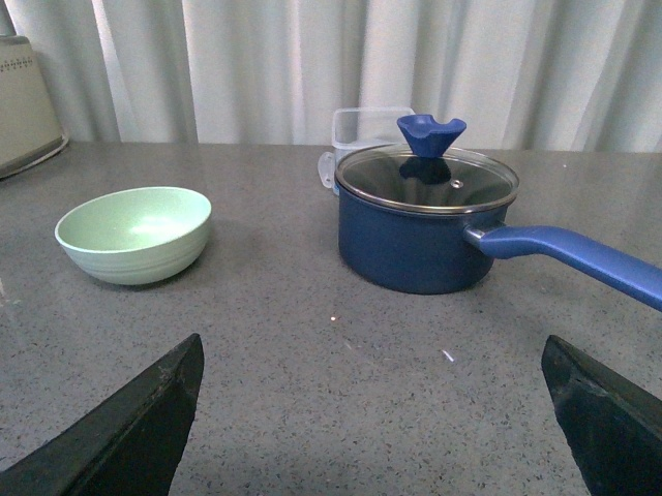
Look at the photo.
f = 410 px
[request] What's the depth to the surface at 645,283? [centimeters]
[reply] Approx. 22.9cm
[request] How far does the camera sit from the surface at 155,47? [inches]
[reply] Approx. 28.1in
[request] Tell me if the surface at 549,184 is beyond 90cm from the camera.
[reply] No
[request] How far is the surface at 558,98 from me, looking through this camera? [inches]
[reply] Approx. 28.8in
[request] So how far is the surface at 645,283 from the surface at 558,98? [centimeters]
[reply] Approx. 62.8cm
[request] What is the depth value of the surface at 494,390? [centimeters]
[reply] Approx. 28.0cm
